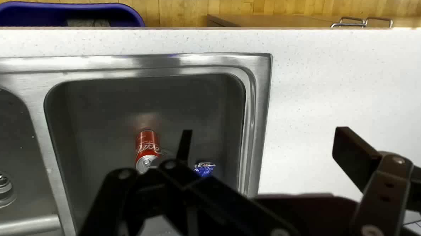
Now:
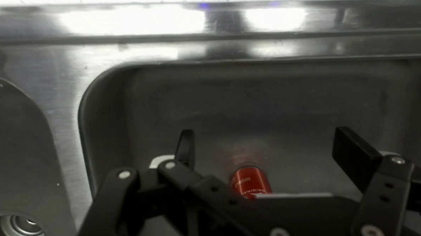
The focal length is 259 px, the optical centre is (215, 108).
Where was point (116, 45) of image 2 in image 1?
[61, 73]
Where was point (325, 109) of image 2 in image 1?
[187, 95]
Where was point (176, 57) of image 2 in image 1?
[90, 78]
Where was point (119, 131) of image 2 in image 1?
[63, 113]
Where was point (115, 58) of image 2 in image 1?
[61, 78]
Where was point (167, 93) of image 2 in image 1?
[91, 90]
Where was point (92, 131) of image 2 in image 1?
[50, 112]
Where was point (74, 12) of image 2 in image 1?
[40, 60]
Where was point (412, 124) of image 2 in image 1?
[228, 102]
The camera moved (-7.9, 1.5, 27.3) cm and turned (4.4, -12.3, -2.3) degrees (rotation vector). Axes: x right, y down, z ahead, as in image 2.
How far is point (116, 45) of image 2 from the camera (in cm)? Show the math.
Same point in image 1: (61, 73)
Lens distortion: small
Corrected for the turn = (61, 73) rotated by (-4.4, 12.3, 2.3) degrees = (130, 91)
Parallax in y = 91 − 45 = 46 px
Pixels from centre = 91 − 108 = -17 px
Depth = (focal length × move down − pixels from centre × move ahead) / parallax = (259 × 1.5 − (-17) × 27.3) / 46 = (388.5 − (-464.1)) / 46 = 852.6 / 46 = 18.5 cm
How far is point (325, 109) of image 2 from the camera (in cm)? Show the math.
Same point in image 1: (187, 95)
Lens distortion: small
Corrected for the turn = (187, 95) rotated by (-4.4, 12.3, 2.3) degrees = (243, 115)
Parallax in x = 243 − 325 = -82 px
Pixels from centre = 243 − 215 = 28 px
Depth = (focal length × move right − pixels from centre × move ahead) / parallax = (259 × (-7.9) − 28 × 27.3) / (-82) = (-2046.1 − 764.4) / (-82) = -2810.5 / (-82) = 34.3 cm
